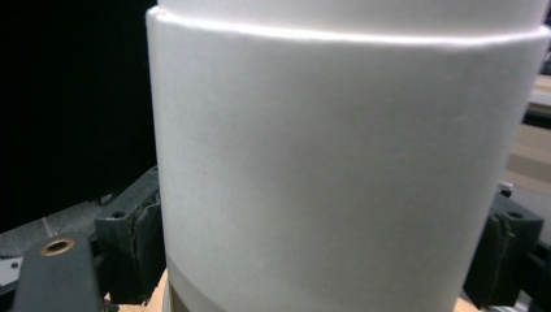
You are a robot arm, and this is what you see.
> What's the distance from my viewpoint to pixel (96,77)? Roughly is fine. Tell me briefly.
Somewhere near 1.17 meters.
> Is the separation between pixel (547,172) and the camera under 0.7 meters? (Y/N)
N
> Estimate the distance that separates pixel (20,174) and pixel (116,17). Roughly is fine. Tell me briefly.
Around 0.79 meters, point to point.
